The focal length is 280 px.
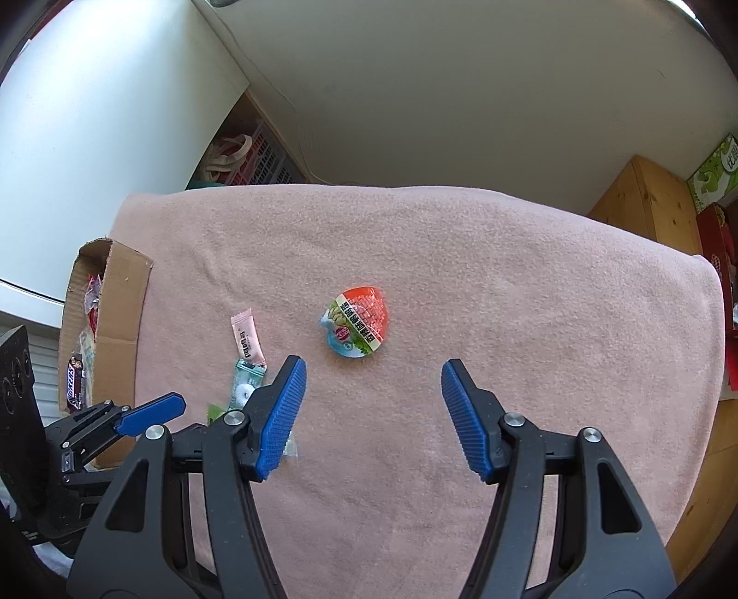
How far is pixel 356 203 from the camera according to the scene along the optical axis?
0.209 m

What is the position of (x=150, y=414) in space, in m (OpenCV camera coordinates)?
(-0.150, 0.084, 0.136)

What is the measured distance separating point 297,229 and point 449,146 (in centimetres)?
57.8

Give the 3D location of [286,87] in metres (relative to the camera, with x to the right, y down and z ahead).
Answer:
(-0.201, -0.485, 0.523)

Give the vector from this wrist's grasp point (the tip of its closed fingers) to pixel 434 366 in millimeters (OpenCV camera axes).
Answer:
(38, 9, 38)

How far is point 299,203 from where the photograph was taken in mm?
221

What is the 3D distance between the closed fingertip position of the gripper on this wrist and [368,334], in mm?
42

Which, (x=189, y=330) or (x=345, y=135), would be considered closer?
(x=189, y=330)

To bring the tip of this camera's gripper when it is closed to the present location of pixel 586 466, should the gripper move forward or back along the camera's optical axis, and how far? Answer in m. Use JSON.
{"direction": "back", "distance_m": 0.080}

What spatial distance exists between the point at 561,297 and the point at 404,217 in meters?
0.122

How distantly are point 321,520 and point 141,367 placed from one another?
0.241 meters

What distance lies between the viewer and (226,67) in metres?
0.436

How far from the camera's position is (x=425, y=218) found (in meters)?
0.192

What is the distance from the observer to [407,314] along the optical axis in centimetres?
18.0

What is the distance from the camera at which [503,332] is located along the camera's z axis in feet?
0.530

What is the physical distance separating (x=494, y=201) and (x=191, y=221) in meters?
0.286

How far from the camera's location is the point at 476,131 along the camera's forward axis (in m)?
0.550

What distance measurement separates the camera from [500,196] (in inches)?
7.43

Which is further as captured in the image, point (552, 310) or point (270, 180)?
point (270, 180)

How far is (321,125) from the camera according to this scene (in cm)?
65.1

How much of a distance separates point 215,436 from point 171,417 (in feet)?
0.452

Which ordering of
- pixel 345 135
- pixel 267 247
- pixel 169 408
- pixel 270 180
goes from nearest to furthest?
pixel 169 408, pixel 267 247, pixel 345 135, pixel 270 180

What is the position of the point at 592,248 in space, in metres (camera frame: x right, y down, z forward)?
(0.159, -0.031, 0.156)

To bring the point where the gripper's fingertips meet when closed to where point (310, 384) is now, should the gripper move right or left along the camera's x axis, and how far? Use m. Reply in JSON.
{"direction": "left", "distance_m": 0.042}

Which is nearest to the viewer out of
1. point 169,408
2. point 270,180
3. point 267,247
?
point 169,408

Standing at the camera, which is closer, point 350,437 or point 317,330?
point 350,437

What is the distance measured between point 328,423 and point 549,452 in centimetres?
14.5
